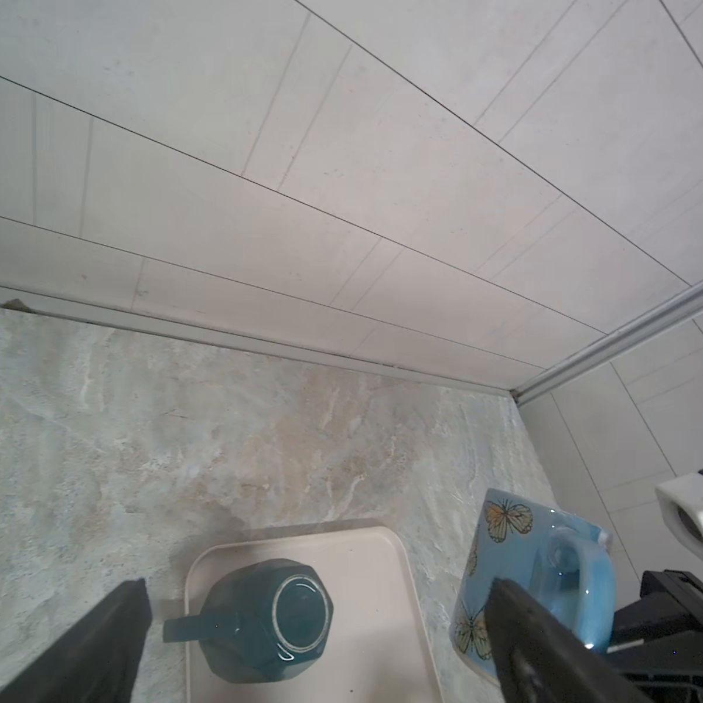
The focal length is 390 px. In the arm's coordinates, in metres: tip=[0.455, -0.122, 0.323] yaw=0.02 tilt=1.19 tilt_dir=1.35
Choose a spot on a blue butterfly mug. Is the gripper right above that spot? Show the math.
Blue butterfly mug: at (505, 548)
Going straight down, the gripper lands at: (111, 670)
Error right in the picture ≈ 0.206 m
Error up in the picture ≈ 0.059 m
Picture right, in the arm's axes = (cos(yaw), sin(yaw)) = (cos(0.02), sin(0.02)) = (1.000, 0.020)
Picture up, in the arm's axes = (-sin(yaw), cos(yaw)) = (-0.020, 1.000)
Move = error right × picture right + error up × picture up = 0.206 × (1.000, 0.020) + 0.059 × (-0.020, 1.000) = (0.205, 0.063) m
New position = tip + move = (0.455, -0.122) + (0.205, 0.063) = (0.660, -0.059) m
Length of the move = √(0.205² + 0.063²) = 0.214 m
Lined up (within 0.02 m)? 0.214 ≥ 0.02, so no
